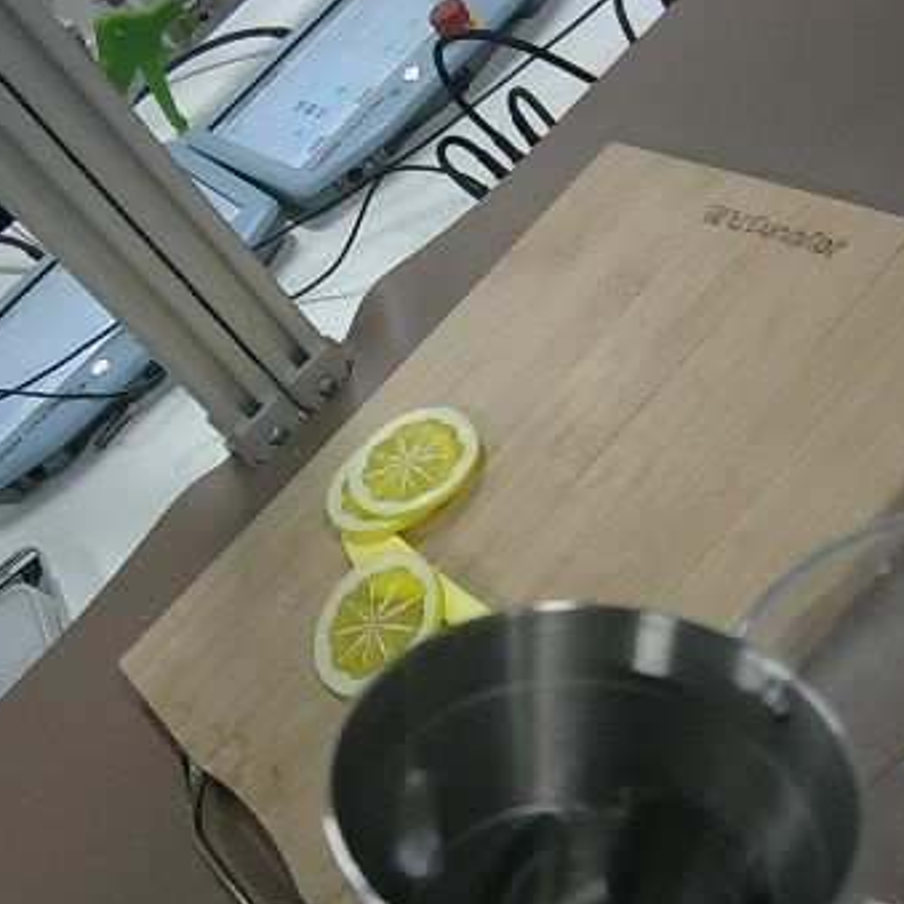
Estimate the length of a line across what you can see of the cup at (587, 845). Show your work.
True size ≈ 6.5 cm
Edge pixels: (332, 845), (852, 845)
Apparent size = 852 − 332 = 520 px
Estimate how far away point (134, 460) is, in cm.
83.8
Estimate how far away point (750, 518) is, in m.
0.42
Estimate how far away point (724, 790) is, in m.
0.18
